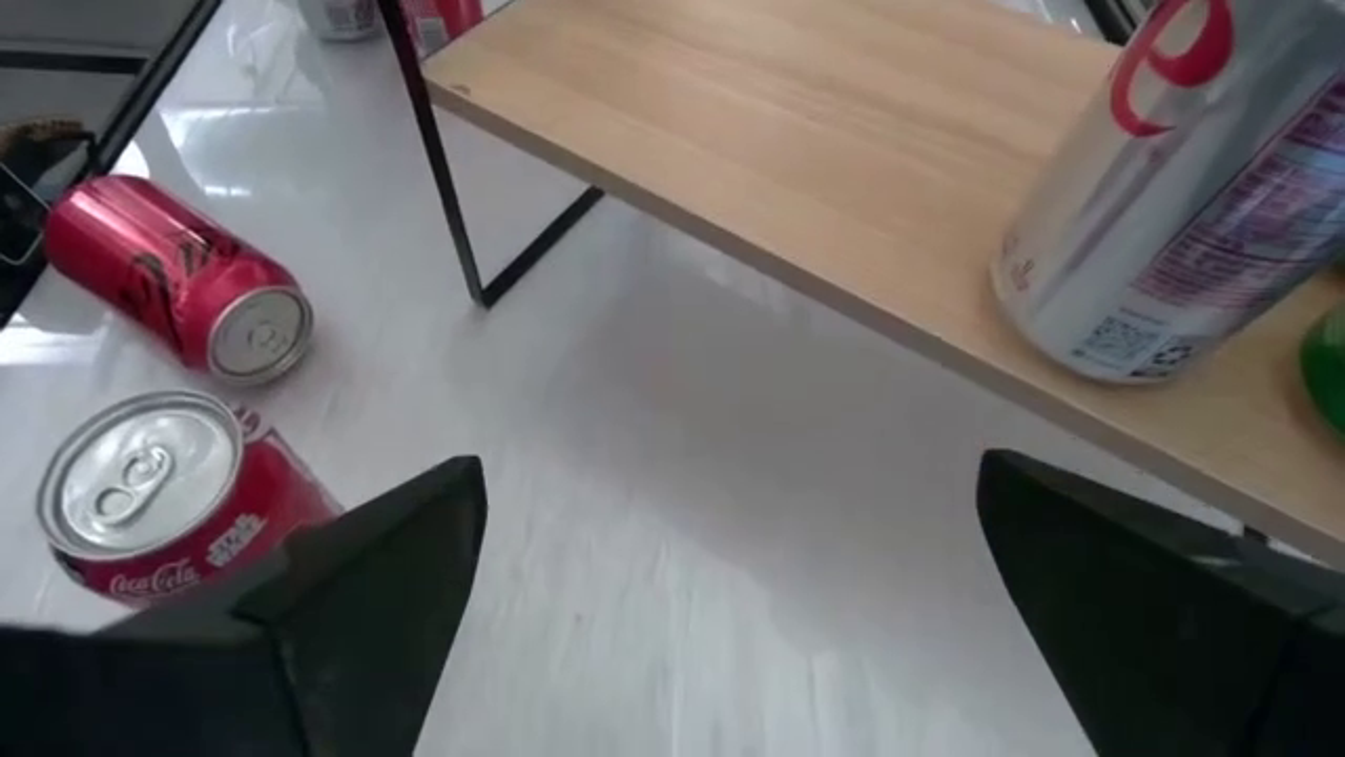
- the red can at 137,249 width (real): 5.9 centimeters.
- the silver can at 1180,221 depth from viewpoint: 15.1 centimeters.
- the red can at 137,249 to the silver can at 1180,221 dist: 39.7 centimeters.
